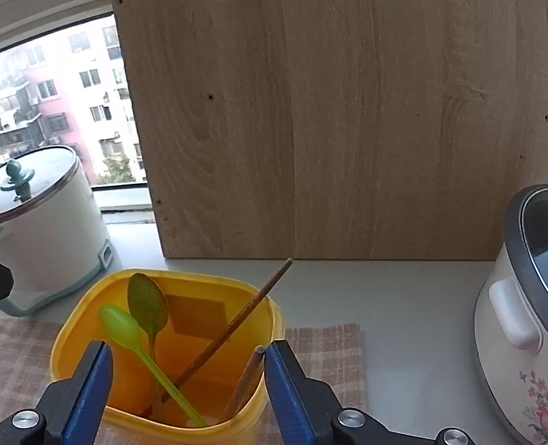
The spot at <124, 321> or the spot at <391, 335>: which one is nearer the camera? the spot at <124, 321>
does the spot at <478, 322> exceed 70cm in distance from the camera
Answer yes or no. no
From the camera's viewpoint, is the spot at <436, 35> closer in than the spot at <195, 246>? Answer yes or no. yes
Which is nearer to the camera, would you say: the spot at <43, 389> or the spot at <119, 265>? the spot at <43, 389>
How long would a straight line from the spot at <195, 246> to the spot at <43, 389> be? 25.7cm
